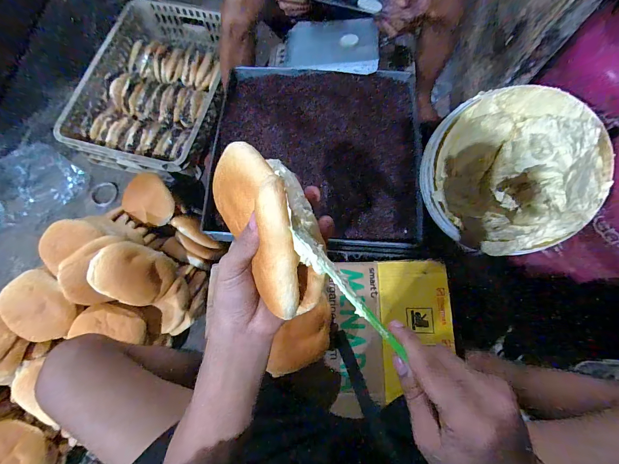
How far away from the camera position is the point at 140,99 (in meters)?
1.05

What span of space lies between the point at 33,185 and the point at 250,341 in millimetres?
1245

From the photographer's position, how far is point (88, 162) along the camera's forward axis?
3.425ft

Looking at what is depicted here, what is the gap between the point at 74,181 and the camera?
3.340 feet

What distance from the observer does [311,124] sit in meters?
0.69

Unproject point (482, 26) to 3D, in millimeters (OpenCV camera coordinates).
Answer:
(460, -546, 783)

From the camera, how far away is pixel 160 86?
105.5 centimetres

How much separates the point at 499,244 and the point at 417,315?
0.19 metres

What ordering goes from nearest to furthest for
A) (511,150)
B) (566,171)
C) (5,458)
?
(566,171) → (511,150) → (5,458)

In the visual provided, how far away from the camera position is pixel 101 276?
0.66m

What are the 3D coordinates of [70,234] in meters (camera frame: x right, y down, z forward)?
(-0.624, 0.006, 0.770)

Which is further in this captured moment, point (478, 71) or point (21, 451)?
point (478, 71)

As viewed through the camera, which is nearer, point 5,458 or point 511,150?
point 511,150

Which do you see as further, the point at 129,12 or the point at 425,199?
the point at 129,12

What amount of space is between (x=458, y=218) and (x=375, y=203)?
16.9 cm

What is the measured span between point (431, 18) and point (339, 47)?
26.1cm

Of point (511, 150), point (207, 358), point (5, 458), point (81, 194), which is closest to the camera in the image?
point (207, 358)

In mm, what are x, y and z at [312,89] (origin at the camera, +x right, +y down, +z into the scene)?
(8, -354, 735)

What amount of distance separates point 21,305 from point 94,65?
802 millimetres

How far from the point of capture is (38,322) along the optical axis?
729 mm

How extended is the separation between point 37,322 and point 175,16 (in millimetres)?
1181

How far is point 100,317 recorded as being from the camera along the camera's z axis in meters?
0.68

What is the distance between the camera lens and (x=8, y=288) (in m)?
0.68
